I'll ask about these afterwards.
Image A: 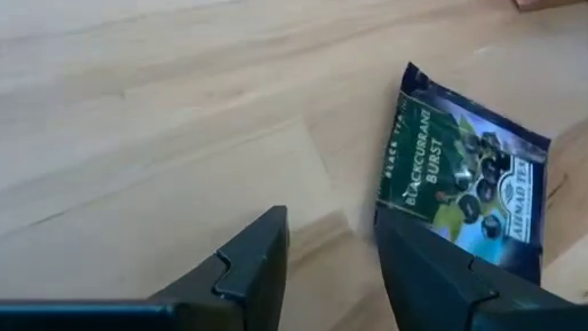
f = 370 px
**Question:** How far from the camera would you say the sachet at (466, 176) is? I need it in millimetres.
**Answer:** 131 mm

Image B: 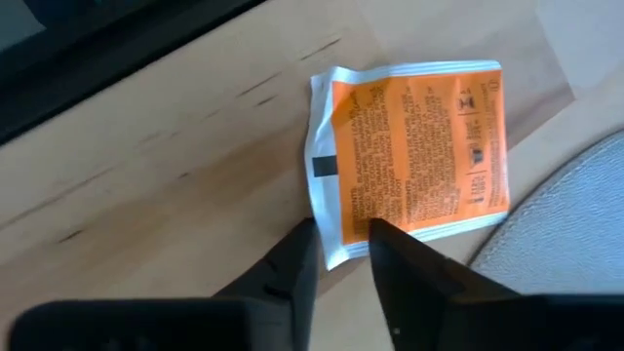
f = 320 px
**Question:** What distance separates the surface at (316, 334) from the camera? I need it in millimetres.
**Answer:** 105 mm

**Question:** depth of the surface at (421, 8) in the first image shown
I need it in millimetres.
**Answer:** 151 mm

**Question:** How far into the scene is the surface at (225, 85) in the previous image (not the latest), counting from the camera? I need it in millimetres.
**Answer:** 112 mm

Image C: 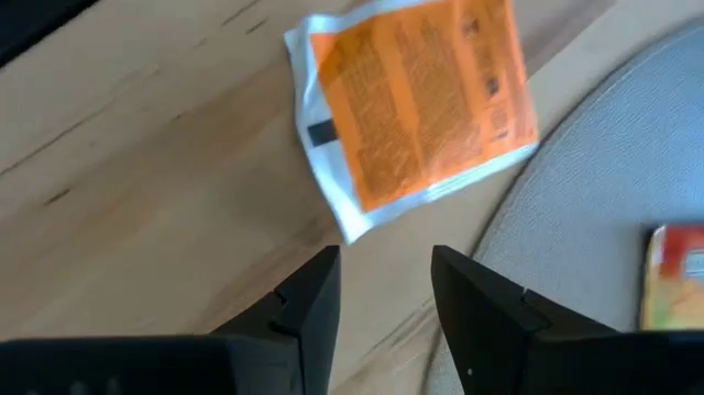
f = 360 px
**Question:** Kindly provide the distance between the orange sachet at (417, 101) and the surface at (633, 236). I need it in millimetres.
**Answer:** 112 mm

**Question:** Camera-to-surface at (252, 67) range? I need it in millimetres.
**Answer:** 102 mm

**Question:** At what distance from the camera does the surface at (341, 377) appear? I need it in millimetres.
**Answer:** 120 mm

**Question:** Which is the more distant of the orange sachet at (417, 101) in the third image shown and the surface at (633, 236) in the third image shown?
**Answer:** the surface at (633, 236) in the third image shown

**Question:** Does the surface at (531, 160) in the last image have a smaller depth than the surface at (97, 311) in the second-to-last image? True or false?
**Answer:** false

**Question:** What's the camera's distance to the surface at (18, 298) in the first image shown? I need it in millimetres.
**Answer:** 84 mm

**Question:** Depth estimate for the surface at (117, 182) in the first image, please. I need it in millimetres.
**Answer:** 96 mm

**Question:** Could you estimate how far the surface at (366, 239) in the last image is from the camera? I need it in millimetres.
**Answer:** 117 mm

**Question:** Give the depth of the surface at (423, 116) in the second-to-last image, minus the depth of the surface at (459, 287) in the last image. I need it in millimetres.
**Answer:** 25 mm

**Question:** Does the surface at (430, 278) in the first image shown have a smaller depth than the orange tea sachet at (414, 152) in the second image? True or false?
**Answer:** true

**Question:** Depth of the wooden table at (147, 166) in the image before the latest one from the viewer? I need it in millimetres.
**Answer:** 91 mm

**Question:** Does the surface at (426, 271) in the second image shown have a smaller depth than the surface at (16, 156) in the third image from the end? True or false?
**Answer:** true

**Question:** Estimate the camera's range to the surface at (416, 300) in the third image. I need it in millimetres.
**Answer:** 124 mm

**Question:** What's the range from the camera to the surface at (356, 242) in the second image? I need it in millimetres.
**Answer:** 105 mm

